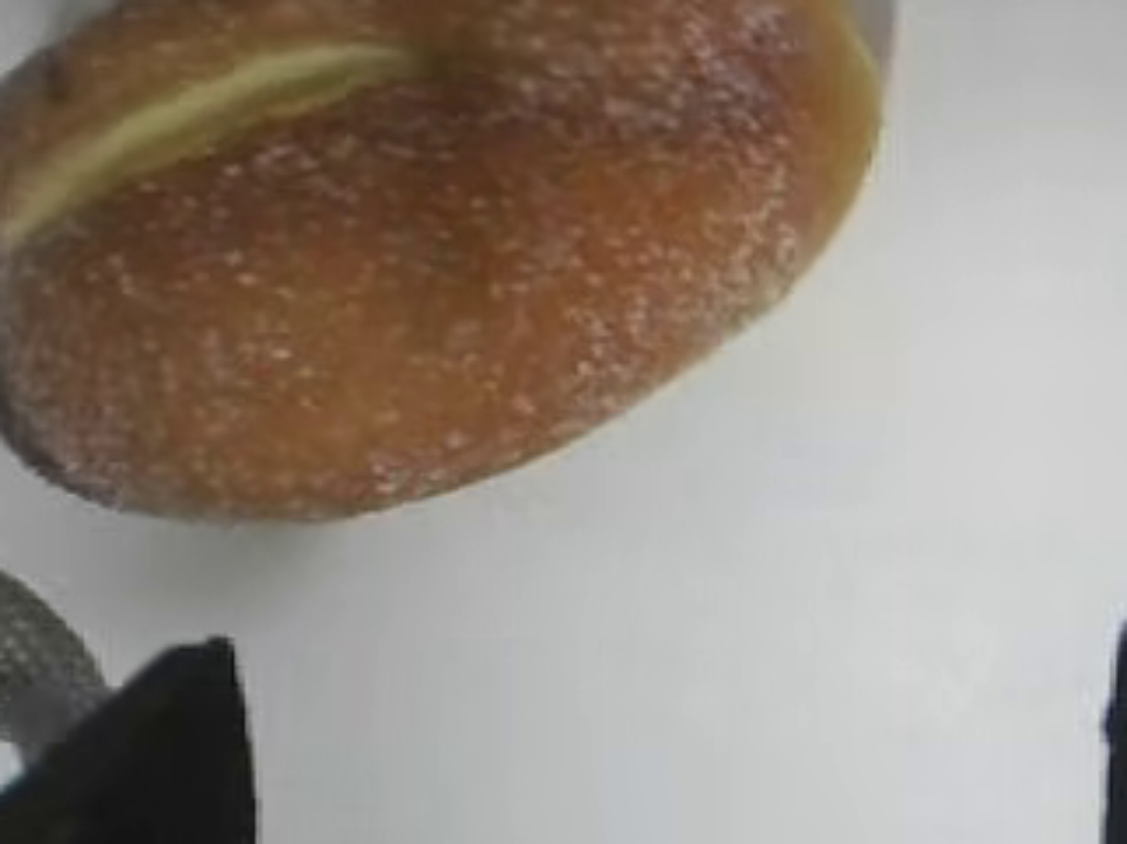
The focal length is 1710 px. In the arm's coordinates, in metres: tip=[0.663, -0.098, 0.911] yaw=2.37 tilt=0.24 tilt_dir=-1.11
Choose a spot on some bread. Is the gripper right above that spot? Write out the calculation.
Bread: pixel (358, 215)
Where the gripper would land: (854, 305)
Error right in the image ≈ -0.044 m
Error up in the image ≈ 0.024 m
Image right, in the arm's axes = (cos(yaw), sin(yaw)) = (cos(2.37), sin(2.37)) = (-0.717, 0.697)
Image up, in the arm's axes = (-sin(yaw), cos(yaw)) = (-0.697, -0.717)
Move = error right · image right + error up · image up = -0.044 · (-0.717, 0.697) + 0.024 · (-0.697, -0.717) = (0.015, -0.048) m
New position = tip + move = (0.663, -0.098) + (0.015, -0.048) = (0.678, -0.146) m
Distance to move = √(0.015² + (-0.048)²) = 0.050 m
Lined up (within 0.02 m)? 0.050 ≥ 0.02, so no
